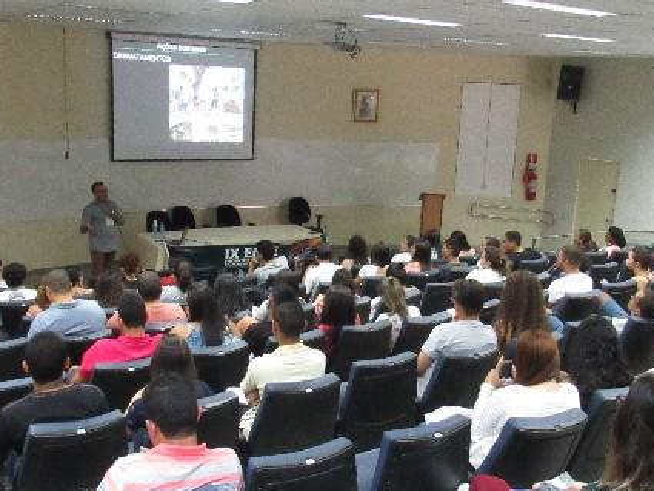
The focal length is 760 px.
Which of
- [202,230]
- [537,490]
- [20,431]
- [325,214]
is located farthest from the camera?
[325,214]

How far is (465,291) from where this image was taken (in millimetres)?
4439

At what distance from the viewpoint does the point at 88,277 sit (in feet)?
36.6

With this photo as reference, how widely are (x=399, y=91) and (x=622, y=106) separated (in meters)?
4.16

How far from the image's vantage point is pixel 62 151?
35.8ft

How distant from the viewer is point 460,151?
14753mm

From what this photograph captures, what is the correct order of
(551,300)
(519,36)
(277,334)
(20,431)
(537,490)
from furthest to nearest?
1. (519,36)
2. (551,300)
3. (277,334)
4. (20,431)
5. (537,490)

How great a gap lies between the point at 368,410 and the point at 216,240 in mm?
7271

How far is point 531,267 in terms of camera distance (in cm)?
822

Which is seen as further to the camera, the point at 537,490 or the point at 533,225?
the point at 533,225

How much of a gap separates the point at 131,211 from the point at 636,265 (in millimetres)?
7465

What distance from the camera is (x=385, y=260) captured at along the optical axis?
7468mm

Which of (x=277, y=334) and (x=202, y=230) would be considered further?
(x=202, y=230)

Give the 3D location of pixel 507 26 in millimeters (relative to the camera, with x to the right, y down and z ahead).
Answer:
(2059, -2499, 8580)

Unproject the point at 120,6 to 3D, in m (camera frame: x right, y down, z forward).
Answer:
(-2.15, -2.49, 7.89)

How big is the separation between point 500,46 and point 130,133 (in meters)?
5.89

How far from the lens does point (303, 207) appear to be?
13.1 meters

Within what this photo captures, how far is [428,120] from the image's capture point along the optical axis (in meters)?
14.3

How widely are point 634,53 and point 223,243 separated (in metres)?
7.16

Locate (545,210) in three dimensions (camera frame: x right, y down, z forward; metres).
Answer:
(4.52, -0.73, 15.54)

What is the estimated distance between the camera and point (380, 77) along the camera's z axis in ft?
45.0

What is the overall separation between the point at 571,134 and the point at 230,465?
13.6 metres

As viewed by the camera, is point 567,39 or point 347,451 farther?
point 567,39
